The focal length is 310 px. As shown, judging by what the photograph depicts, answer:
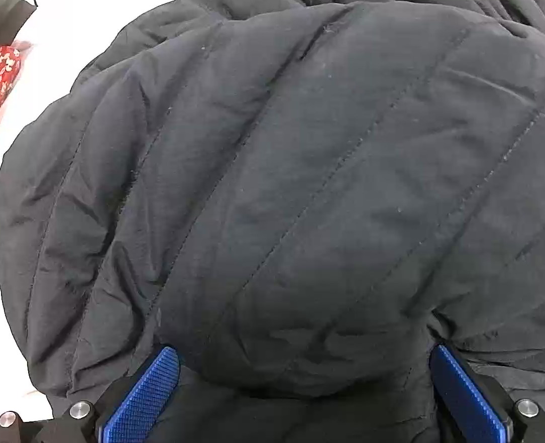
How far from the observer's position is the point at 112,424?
0.196 feet

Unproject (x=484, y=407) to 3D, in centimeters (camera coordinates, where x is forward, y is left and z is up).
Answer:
(5.5, -5.4, -4.7)

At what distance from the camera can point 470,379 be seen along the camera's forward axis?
0.220 ft

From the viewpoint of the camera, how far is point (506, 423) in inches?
1.83

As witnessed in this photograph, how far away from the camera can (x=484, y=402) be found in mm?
57

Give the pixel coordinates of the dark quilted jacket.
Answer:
[331,178]

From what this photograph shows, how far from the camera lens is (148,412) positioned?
8.0cm

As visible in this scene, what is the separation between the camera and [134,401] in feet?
0.241

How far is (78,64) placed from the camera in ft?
0.537

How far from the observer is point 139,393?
7.7 cm

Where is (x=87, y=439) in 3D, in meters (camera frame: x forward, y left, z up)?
(0.052, 0.048, -0.051)
